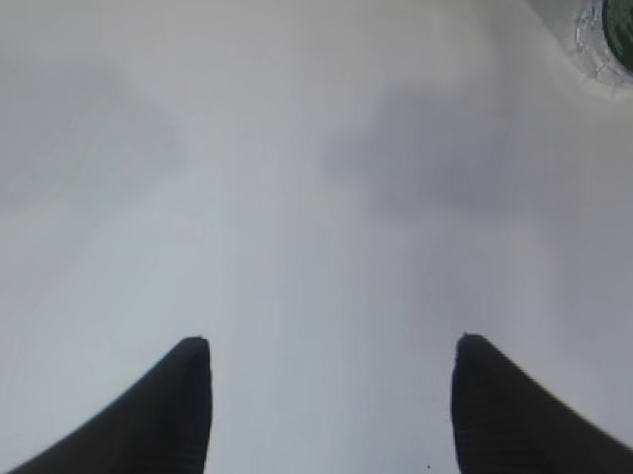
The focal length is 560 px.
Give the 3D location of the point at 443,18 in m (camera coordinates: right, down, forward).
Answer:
(0.062, -0.106, 0.274)

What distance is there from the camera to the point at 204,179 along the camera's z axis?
267 mm

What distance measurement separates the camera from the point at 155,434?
0.086 meters

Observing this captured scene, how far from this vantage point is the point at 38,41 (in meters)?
0.258

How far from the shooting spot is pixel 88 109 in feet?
0.856

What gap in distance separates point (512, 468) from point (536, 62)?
0.240 metres

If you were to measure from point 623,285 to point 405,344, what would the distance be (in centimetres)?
11.6

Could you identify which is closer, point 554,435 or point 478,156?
point 554,435

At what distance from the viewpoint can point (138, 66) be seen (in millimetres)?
262

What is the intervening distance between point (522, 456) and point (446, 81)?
22.2cm

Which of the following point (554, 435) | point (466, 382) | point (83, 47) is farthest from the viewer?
point (83, 47)

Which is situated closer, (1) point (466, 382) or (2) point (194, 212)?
(1) point (466, 382)

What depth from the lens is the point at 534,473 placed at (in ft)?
0.259

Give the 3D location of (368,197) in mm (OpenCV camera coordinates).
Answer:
(25, -19, 274)

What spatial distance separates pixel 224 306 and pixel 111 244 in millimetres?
59

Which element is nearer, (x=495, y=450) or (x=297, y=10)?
(x=495, y=450)

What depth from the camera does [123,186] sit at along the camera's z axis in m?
0.263

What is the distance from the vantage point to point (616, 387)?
0.289m

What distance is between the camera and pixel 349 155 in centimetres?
27.2

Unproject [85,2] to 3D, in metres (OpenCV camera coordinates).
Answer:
(-0.105, -0.107, 0.259)

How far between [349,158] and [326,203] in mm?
24

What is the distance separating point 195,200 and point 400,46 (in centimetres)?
12.4

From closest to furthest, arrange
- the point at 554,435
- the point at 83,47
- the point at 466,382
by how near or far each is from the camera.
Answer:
the point at 554,435
the point at 466,382
the point at 83,47
